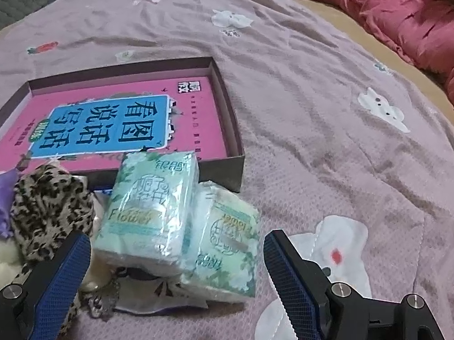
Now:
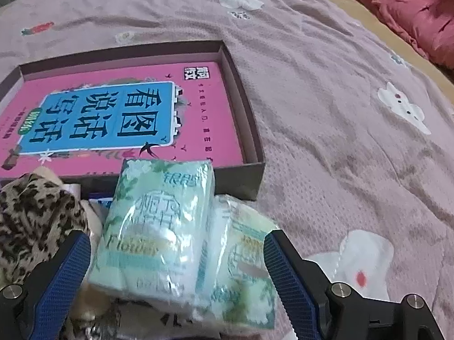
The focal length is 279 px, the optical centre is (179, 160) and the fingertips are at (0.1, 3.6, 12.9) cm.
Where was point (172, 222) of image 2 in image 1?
[162, 198]
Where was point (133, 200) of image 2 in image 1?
[131, 182]
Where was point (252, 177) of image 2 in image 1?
[235, 171]
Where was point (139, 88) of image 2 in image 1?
[138, 101]
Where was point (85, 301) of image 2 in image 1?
[90, 272]
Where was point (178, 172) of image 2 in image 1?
[167, 160]
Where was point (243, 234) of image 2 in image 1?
[224, 212]
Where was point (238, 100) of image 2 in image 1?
[224, 107]
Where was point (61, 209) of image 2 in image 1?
[72, 193]
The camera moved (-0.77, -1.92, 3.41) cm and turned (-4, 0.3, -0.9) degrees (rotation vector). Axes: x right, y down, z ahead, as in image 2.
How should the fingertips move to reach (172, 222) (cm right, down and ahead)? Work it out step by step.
Match in image 1: (162, 198)
Lens distortion: small
Without the rotation = (162, 198) rotated by (4, -0.3, 0.9) degrees = (160, 178)
Parallax in y = 178 − 222 = -44 px
Pixels from centre = 178 − 160 = 18 px
Depth = (focal length × move down − pixels from centre × move ahead) / parallax = (279 × (-1.92) − 18 × 3.41) / (-44) = (-535.68 − 61.38) / (-44) = -597.06 / (-44) = 13.6 cm
Right of the camera = (x − centre x) × depth / focal length = (172 − 179) × 13.6 / 279 = -0.3 cm
Down from the camera = (y − centre y) × depth / focal length = (222 − 160) × 13.6 / 279 = 3.0 cm
Offset = (right, down, depth) − fingertips = (-0.3, 3.0, 13.6) − (0.1, 3.6, 12.9) = (-0.4, -0.6, 0.7) cm
Is that point where the fingertips would close? maybe
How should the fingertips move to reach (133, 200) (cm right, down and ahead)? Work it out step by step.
Match in image 1: (131, 182)
Lens distortion: small
Without the rotation = (131, 182) rotated by (4, -0.3, 0.9) degrees = (129, 162)
Parallax in y = 162 − 200 = -38 px
Pixels from centre = 162 − 160 = 2 px
Depth = (focal length × move down − pixels from centre × move ahead) / parallax = (279 × (-1.92) − 2 × 3.41) / (-38) = (-535.68 − 6.82) / (-38) = -542.5 / (-38) = 14.3 cm
Right of the camera = (x − centre x) × depth / focal length = (133 − 179) × 14.3 / 279 = -2.4 cm
Down from the camera = (y − centre y) × depth / focal length = (200 − 160) × 14.3 / 279 = 2.1 cm
Offset = (right, down, depth) − fingertips = (-2.4, 2.1, 14.3) − (0.1, 3.6, 12.9) = (-2.5, -1.5, 1.4) cm
Is that point where the fingertips would close? no
